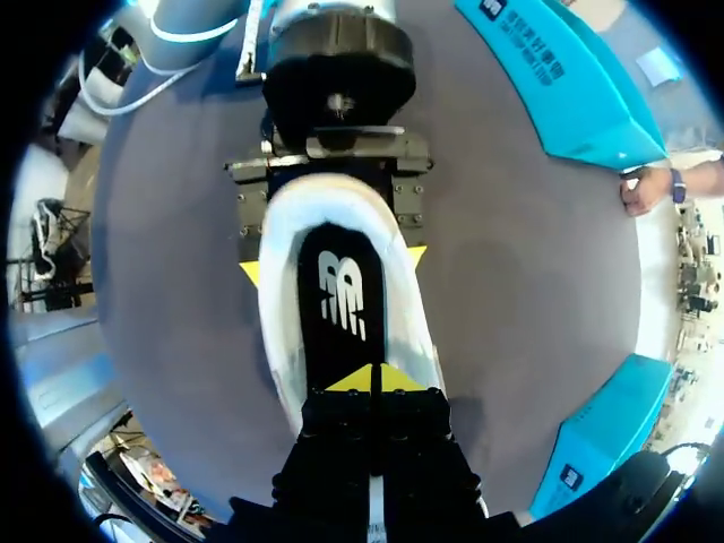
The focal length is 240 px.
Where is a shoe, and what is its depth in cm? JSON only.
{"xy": [341, 302], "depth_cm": 15.4}
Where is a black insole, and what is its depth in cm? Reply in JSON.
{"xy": [341, 266], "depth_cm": 15.1}
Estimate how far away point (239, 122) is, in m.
0.170
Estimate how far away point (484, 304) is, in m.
0.212
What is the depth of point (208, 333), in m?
0.177
